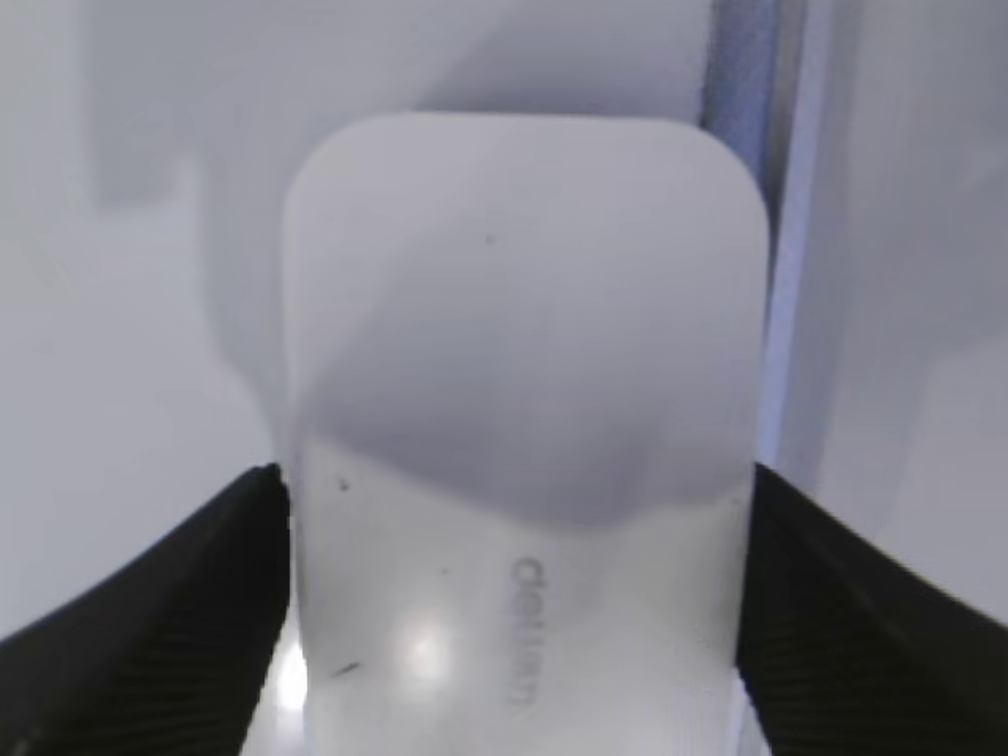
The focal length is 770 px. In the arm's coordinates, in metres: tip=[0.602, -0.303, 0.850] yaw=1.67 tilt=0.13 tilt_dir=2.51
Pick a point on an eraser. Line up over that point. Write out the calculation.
Eraser: pixel (520, 363)
Spot straight below the gripper: (500, 511)
Error right in the picture ~ 0.002 m
Error up in the picture ~ 0.029 m
Picture right, in the arm's axes = (cos(yaw), sin(yaw)) = (cos(1.67), sin(1.67)) = (-0.099, 0.995)
Picture up, in the arm's axes = (-sin(yaw), cos(yaw)) = (-0.995, -0.099)
Move = error right * picture right + error up * picture up = 0.002 * (-0.099, 0.995) + 0.029 * (-0.995, -0.099) = (-0.029, -0.001) m
Target = tip + move = (0.602, -0.303) + (-0.029, -0.001) = (0.573, -0.304) m
Length of the move = sqrt((-0.029)**2 + (-0.001)**2) = 0.029 m
Lined up before moving (within 0.02 m)? 0.029 >= 0.02, so no
